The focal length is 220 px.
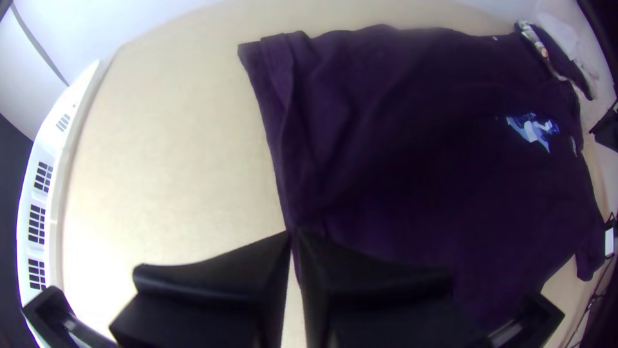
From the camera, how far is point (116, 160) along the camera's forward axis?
18.3 centimetres

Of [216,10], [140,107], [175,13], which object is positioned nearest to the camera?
[140,107]

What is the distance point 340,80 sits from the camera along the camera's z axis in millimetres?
183

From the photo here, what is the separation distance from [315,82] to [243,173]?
0.328ft

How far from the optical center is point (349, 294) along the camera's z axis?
0.124 feet

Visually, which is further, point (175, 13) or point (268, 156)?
point (175, 13)

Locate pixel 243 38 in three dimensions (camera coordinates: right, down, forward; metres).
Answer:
(-0.063, -0.176, 0.234)

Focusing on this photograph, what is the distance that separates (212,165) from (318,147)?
0.084m

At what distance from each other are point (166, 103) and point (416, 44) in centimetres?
30.2

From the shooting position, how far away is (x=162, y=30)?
286 millimetres

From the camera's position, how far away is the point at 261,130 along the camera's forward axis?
0.177 m

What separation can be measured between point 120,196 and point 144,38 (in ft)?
1.080

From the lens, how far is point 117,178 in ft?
0.571

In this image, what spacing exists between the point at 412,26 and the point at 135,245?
0.424 m

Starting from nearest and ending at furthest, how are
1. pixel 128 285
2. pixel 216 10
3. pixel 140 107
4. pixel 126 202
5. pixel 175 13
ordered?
pixel 128 285 → pixel 126 202 → pixel 140 107 → pixel 216 10 → pixel 175 13

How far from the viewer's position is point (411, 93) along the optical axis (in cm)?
17.8

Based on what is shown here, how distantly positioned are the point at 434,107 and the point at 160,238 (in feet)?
0.874

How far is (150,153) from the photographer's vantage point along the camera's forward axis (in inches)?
7.09

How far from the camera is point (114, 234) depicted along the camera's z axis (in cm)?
15.3

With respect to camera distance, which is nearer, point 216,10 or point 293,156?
point 293,156

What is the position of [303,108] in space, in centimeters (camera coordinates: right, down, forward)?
(0.8, -5.7, 17.5)

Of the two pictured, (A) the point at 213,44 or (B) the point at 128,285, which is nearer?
(B) the point at 128,285

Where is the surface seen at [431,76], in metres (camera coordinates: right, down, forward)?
(0.149, -0.110, 0.187)
